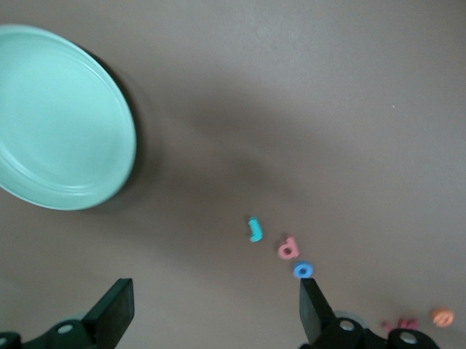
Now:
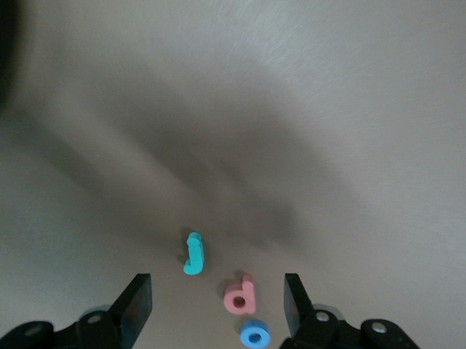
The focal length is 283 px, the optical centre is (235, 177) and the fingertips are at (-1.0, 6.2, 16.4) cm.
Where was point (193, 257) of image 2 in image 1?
[255, 231]
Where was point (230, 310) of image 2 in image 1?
[283, 258]
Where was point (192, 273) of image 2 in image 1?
[256, 240]
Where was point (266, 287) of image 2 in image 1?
[302, 238]
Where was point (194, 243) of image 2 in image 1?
[253, 223]
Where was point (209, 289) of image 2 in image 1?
[268, 247]
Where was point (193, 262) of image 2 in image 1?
[255, 234]
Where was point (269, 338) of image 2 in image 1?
[312, 269]
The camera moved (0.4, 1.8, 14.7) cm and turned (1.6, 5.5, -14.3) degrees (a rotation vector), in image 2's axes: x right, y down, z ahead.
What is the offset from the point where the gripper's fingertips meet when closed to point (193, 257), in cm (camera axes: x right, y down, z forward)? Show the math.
Same point in image 1: (255, 231)
Lens distortion: small
Without the rotation = (255, 231) rotated by (-1.6, -5.5, 14.3) degrees = (213, 239)
Disparity in x = 213 − 193 = 20 px
Pixels from centre = 213 − 235 = -22 px
Depth = (focal length × move right − pixels from centre × move ahead) / disparity = (283 × 0.4 − (-22) × 14.7) / 20 = (113.2 − (-323.4)) / 20 = 436.6 / 20 = 21.8 cm
Right of the camera = (x − centre x) × depth / focal length = (193 − 235) × 21.8 / 283 = -3.2 cm
Down from the camera = (y − centre y) × depth / focal length = (257 − 177) × 21.8 / 283 = 6.2 cm
From the fingertips = (right, down, depth) − fingertips = (-3.2, 6.2, 21.8) − (-1.0, 6.2, 16.4) = (-2.2, 0.0, 5.4) cm
Would closing now pinch that exact spot? no
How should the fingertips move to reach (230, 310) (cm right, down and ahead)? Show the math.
Same point in image 1: (283, 258)
Lens distortion: small
Without the rotation = (283, 258) rotated by (-1.6, -5.5, 14.3) degrees = (234, 272)
Disparity in y = 272 − 310 = -38 px
Pixels from centre = 272 − 177 = 95 px
Depth = (focal length × move down − pixels from centre × move ahead) / disparity = (283 × 1.8 − 95 × 14.7) / (-38) = (509.4 − 1396.5) / (-38) = -887.1 / (-38) = 23.3 cm
Right of the camera = (x − centre x) × depth / focal length = (230 − 235) × 23.3 / 283 = -0.4 cm
Down from the camera = (y − centre y) × depth / focal length = (310 − 177) × 23.3 / 283 = 11.0 cm
From the fingertips = (right, down, depth) − fingertips = (-0.4, 11.0, 23.3) − (-1.0, 6.2, 16.4) = (0.6, 4.8, 6.9) cm
Would closing now pinch that exact spot? no
